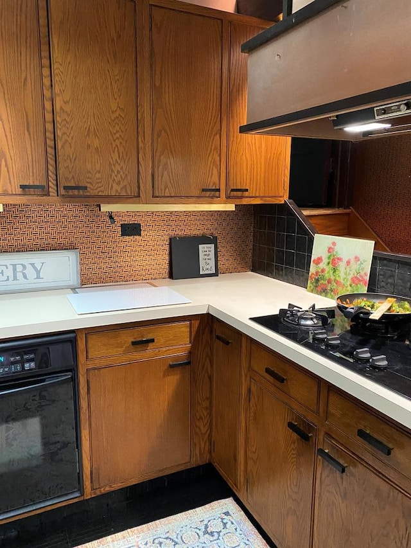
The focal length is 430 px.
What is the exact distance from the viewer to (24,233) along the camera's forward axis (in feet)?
6.97

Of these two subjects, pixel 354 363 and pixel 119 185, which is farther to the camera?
pixel 119 185

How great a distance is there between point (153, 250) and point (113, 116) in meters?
0.78

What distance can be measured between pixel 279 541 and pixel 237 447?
0.39 m

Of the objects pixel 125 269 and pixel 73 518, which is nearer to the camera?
pixel 73 518

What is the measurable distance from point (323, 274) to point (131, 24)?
56.8 inches

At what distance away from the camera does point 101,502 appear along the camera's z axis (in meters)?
1.98

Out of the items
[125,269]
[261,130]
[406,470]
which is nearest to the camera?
[406,470]

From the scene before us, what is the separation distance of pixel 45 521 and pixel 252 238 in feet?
6.04

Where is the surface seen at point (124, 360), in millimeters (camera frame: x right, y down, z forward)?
(-354, 378, 1861)

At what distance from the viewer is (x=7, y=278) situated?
2.07m

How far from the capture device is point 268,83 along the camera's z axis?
1552mm

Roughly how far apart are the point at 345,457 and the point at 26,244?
1.72 meters

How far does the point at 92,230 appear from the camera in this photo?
2271 mm

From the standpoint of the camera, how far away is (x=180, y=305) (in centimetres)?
192

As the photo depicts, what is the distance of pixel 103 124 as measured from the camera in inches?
75.7

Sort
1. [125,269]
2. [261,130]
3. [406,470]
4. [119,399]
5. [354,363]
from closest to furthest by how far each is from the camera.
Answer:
[406,470] → [354,363] → [261,130] → [119,399] → [125,269]

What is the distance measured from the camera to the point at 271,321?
168 cm

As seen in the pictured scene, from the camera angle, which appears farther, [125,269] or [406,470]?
[125,269]

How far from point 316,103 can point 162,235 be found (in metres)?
1.30

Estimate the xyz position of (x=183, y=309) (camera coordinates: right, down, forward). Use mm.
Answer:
(-99, 158, 1904)

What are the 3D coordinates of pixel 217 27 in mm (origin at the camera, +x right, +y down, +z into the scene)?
(58, -1191, 2066)

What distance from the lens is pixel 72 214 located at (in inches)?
87.2
